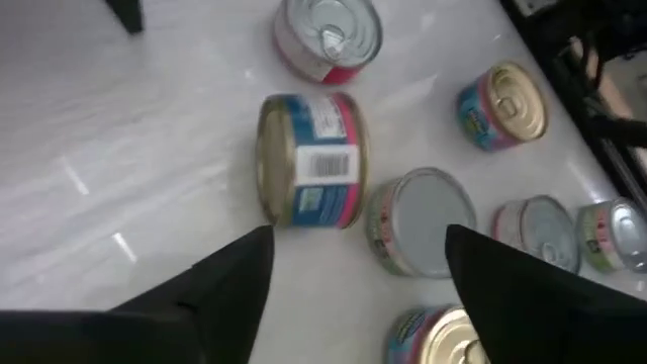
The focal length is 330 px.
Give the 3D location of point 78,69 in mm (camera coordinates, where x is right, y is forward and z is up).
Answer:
(-151, 198, 71)

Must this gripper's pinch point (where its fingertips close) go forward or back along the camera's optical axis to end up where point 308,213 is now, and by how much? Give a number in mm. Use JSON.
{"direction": "forward", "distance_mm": 63}

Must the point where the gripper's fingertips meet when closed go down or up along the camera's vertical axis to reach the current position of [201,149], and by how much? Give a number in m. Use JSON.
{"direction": "up", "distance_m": 0.043}

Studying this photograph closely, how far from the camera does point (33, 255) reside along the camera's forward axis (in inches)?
6.63

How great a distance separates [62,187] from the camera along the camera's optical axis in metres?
0.18

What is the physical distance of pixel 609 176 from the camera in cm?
45.5

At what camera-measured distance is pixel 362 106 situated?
11.34 inches

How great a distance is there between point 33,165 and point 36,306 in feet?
0.25

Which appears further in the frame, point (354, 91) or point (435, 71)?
point (435, 71)

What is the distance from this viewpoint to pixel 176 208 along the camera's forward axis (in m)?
0.20

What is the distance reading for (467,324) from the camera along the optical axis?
0.23 metres

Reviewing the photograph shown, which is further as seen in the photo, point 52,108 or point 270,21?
point 270,21

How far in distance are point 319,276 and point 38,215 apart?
16.8 centimetres

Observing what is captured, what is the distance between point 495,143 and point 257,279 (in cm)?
31.2

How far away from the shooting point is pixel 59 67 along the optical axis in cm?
19.4

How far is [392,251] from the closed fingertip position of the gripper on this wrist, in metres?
0.13

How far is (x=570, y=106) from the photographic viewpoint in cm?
44.3

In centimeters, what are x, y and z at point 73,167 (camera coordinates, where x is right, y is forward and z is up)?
(-14.4, 18.5, 1.0)

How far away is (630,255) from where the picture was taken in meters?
0.37

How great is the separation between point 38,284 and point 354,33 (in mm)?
261

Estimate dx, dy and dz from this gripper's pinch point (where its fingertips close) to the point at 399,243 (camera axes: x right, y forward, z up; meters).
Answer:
(0.042, 0.122, -0.022)

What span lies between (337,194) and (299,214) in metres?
0.02

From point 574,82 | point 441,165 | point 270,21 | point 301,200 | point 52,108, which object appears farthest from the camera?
point 574,82

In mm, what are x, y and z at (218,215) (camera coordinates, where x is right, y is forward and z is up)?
(-70, 214, -20)

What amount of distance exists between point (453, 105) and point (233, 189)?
0.25 m

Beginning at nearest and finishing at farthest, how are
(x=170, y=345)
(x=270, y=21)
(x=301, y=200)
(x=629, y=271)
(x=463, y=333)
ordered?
(x=170, y=345)
(x=301, y=200)
(x=463, y=333)
(x=270, y=21)
(x=629, y=271)

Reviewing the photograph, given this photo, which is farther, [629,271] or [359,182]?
[629,271]
